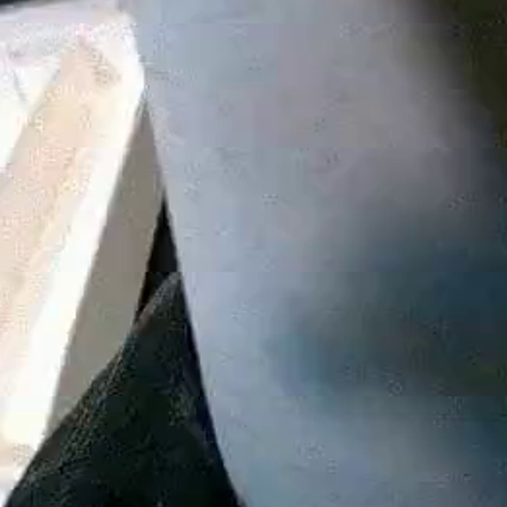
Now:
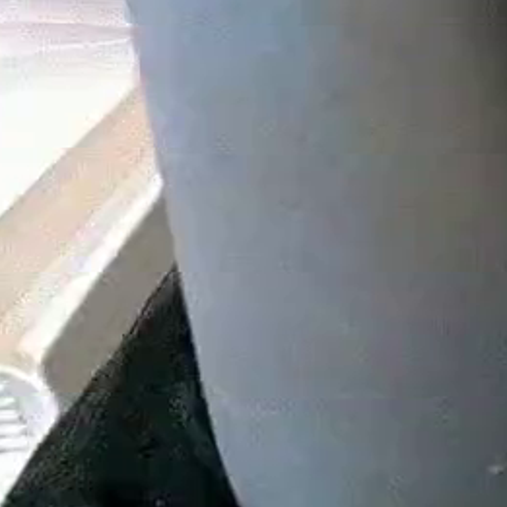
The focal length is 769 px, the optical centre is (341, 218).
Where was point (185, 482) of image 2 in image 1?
on the gripper
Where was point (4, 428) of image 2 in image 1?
out of view
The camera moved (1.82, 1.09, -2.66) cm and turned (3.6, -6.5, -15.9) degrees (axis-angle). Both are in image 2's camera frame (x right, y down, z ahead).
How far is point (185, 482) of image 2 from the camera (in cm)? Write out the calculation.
Same point in image 1: it moves with the camera, so can't triangulate
Depth ≈ 7.3 cm
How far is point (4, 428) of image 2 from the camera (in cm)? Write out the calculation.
Same point in image 1: out of view, so can't triangulate
Depth ≈ 22.0 cm
